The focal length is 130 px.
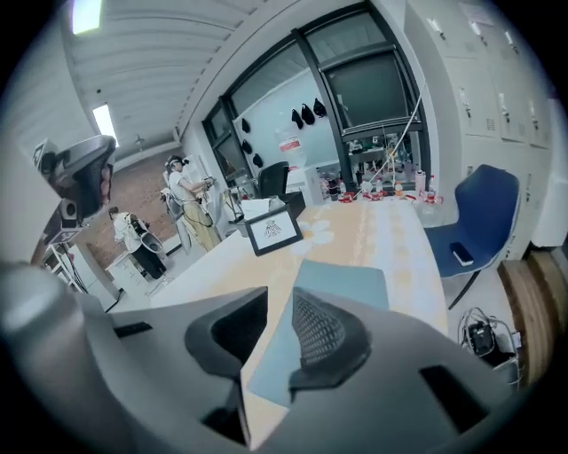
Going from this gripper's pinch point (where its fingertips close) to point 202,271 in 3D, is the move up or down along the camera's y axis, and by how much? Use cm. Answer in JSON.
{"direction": "down", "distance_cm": 11.8}

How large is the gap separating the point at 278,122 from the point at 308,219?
73.70 inches

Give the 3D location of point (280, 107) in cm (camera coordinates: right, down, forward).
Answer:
(-1.6, -162.7, 154.2)

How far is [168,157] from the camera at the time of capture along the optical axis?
2.84 m

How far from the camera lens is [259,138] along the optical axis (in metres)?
2.01

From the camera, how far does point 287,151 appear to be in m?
1.24

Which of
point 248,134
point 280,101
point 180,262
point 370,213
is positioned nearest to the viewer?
point 370,213

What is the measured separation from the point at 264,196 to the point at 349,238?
0.61m

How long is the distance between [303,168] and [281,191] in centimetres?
42.9

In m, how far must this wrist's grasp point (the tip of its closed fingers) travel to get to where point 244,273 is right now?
0.28

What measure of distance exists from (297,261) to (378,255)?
0.619 ft

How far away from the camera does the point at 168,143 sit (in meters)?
2.58

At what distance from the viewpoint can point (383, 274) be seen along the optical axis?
20.5 cm

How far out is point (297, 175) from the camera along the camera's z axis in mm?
1278

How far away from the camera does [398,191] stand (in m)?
1.04

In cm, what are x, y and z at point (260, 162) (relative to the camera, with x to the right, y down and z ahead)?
(-37.3, -109.8, 228.7)

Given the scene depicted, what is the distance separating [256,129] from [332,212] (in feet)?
7.14

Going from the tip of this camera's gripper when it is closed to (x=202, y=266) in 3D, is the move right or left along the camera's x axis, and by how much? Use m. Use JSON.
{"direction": "left", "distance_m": 0.290}

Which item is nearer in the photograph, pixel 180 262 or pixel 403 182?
pixel 403 182

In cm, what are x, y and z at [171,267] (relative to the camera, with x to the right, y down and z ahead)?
(-237.9, 95.6, 237.4)

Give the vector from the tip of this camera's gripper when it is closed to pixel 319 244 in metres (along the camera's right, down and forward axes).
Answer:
(0.113, 0.004, 0.252)

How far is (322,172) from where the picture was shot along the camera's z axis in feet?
6.09

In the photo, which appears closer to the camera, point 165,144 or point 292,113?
point 292,113

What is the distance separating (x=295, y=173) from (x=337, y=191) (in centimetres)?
61.2

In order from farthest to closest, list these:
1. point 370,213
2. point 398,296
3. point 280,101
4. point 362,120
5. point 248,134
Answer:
point 248,134 > point 280,101 > point 362,120 > point 370,213 > point 398,296

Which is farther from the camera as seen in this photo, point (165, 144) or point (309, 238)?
point (165, 144)

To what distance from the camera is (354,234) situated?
13.44 inches
